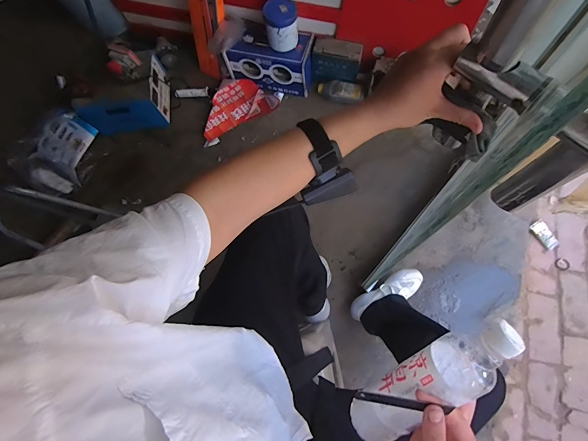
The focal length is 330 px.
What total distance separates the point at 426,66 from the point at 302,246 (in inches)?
17.21

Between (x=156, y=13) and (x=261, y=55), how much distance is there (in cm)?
57.6

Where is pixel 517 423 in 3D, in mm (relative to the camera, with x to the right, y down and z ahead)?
(781, 709, 1112)

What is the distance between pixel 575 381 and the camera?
1.137 m

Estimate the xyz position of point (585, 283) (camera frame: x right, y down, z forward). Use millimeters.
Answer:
(1151, 250, 1239)

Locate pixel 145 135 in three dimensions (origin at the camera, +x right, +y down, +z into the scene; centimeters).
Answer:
(-58.9, -33.7, 133.8)

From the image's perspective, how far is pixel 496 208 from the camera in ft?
3.796

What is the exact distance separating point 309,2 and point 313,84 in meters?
0.288

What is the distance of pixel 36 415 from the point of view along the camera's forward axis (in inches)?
6.91

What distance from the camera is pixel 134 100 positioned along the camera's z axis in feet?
3.962

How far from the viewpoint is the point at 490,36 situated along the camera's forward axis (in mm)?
287

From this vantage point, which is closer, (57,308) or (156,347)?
(57,308)

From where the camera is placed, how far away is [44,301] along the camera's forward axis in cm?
19.9

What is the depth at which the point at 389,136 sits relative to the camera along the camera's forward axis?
127.9 centimetres

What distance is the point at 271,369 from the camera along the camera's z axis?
471 millimetres

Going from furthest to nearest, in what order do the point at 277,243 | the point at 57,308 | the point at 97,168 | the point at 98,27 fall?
the point at 98,27 > the point at 97,168 > the point at 277,243 > the point at 57,308

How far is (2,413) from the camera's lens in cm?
16.5

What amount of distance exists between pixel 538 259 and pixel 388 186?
2.277 ft

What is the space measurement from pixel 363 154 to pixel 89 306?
118.6 centimetres

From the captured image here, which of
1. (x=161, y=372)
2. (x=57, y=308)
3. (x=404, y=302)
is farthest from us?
(x=404, y=302)

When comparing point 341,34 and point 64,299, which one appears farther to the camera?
point 341,34

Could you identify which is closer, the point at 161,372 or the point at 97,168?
the point at 161,372

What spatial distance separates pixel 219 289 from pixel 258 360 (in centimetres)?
20.6
